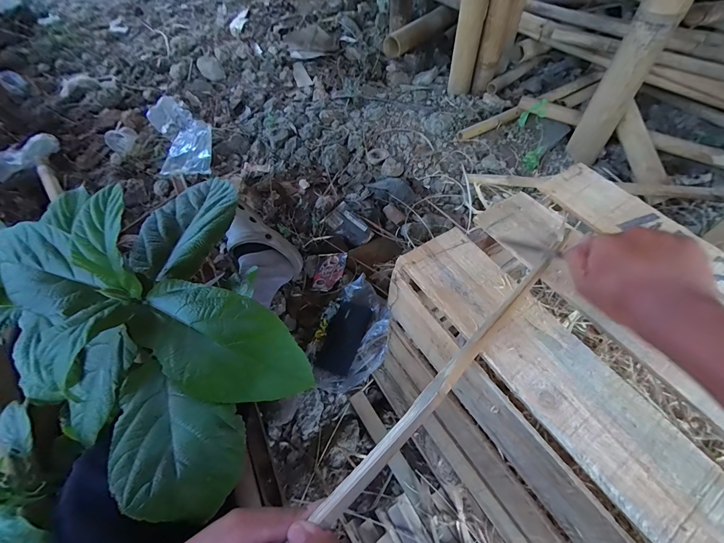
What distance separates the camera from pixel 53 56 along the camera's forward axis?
132.8 cm

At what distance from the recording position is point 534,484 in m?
0.333

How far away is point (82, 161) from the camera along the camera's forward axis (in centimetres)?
106.0

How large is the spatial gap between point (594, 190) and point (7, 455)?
865 millimetres

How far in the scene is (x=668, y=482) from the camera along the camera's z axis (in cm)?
25.7

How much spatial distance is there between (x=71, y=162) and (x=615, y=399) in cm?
140.4

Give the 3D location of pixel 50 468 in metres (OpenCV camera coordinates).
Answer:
(-0.473, 0.300, 0.501)

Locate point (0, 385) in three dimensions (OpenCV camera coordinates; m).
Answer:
(-0.545, 0.173, 0.501)

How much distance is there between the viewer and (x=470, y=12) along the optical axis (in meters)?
1.015

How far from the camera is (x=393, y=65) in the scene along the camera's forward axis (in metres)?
1.271

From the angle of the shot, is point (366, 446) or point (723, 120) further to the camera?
point (723, 120)

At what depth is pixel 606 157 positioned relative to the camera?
3.498 ft

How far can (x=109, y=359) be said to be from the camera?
0.397 m

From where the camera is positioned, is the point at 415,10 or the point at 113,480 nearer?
the point at 113,480

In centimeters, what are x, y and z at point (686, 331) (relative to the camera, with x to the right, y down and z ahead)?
(24.6, 4.6, 24.3)

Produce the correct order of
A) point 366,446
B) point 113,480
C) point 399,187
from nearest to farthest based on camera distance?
1. point 113,480
2. point 366,446
3. point 399,187

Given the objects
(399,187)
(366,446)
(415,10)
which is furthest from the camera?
(415,10)

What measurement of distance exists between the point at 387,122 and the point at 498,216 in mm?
838

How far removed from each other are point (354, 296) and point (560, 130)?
2.960ft

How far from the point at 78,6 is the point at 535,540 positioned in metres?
2.495

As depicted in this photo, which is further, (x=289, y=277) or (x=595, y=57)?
(x=595, y=57)

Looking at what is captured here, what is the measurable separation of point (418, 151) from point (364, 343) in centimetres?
69.0

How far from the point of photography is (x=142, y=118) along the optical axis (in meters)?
1.124
